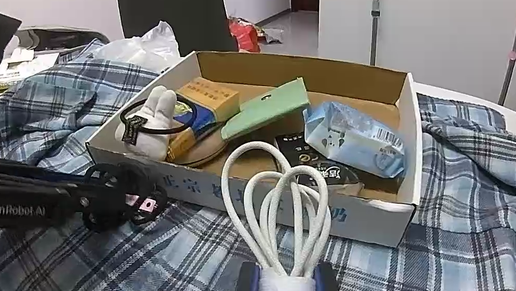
The gripper's maximum opening is 7 cm. Is the blue tissue pack narrow enough to go between the fingers?
1: No 2: Yes
Answer:
2: Yes
For reaching the shallow cardboard box at 376,216, does the blue tissue pack go up or down in the picture?
1: down 2: up
Answer:
1: down
Which direction must the blue tissue pack be moved, horizontally, to be centred in the photograph?
1: right 2: left
Answer:
2: left
The camera is staying still. Which way should the shallow cardboard box at 376,216 move so it's centred from side to side in the photo?
1: right 2: left
Answer:
2: left
